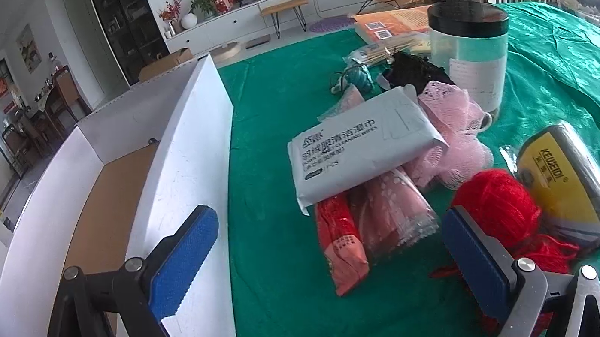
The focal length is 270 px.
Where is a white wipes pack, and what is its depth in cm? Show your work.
Position in the image: (371, 139)
Endpoints: (293, 178), (424, 113)
Apparent size = √((424 - 293)² + (178 - 113)²) = 146 px
Physical size ≈ 11.2 cm
Depth = focal length × physical size / apparent size = 270 × 11.2 / 146 = 20.7 cm
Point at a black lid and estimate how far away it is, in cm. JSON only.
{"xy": [468, 19], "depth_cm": 19.4}
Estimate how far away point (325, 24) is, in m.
2.518
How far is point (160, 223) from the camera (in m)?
0.128
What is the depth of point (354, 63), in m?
0.341
